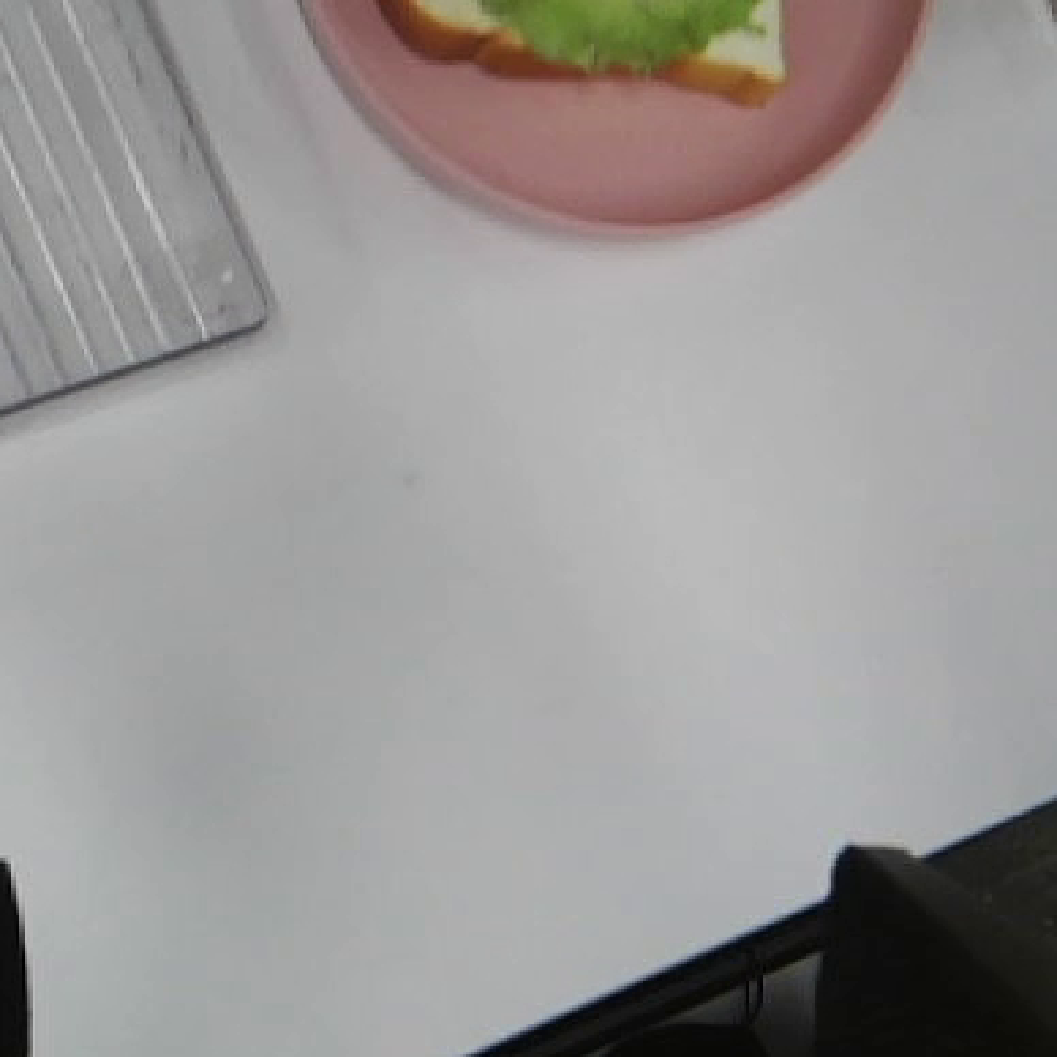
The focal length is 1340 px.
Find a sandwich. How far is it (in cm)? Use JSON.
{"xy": [717, 47], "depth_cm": 42.0}
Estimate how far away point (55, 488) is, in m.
0.401
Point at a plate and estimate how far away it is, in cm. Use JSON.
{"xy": [578, 151], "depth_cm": 43.2}
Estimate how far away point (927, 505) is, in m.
0.451
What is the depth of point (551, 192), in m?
0.428
